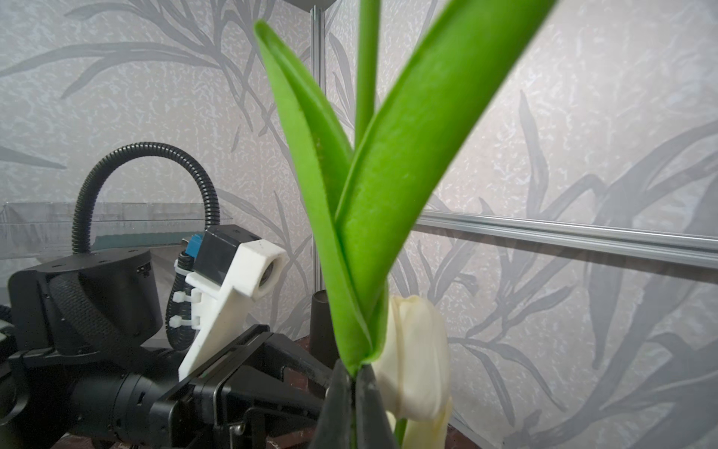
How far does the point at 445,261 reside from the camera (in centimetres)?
54.0

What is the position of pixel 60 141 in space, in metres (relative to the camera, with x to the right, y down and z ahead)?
(-0.559, -0.154, 0.487)

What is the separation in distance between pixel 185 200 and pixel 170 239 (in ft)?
0.388

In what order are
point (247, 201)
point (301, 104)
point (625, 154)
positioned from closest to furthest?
point (301, 104) < point (625, 154) < point (247, 201)

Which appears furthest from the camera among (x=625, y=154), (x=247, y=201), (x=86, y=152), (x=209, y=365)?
(x=247, y=201)

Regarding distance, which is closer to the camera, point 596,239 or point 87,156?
point 596,239

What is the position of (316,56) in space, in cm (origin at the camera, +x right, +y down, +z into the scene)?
(-10.4, -49.1, 78.1)

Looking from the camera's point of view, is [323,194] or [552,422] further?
[552,422]

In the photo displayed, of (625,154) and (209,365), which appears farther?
(625,154)

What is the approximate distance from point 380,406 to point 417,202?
0.053 m

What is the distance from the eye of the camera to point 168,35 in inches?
22.37

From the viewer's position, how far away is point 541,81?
39.1cm

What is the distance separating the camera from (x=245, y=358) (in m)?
0.166

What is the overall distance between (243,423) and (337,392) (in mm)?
107

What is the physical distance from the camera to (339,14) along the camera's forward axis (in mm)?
721

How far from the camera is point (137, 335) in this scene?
0.563ft

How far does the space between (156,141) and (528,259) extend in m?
0.795

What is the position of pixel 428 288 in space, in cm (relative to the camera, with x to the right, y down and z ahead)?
(18.0, 13.3, 57.7)

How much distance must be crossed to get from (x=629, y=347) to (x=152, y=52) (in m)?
0.987

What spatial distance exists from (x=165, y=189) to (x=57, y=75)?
0.824 feet

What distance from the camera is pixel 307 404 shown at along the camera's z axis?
14.6cm

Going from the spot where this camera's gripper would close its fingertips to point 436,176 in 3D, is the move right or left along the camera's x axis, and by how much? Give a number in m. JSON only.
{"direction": "right", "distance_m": 0.022}

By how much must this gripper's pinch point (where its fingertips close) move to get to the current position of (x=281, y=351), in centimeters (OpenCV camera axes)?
(-4.9, 3.5, 9.0)

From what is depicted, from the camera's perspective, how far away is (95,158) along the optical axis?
0.520 meters

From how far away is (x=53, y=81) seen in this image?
47.2 centimetres

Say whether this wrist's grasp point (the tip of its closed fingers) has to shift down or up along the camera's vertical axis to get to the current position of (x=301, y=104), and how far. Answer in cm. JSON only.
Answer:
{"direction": "up", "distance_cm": 8.1}

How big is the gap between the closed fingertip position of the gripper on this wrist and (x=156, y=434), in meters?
0.114
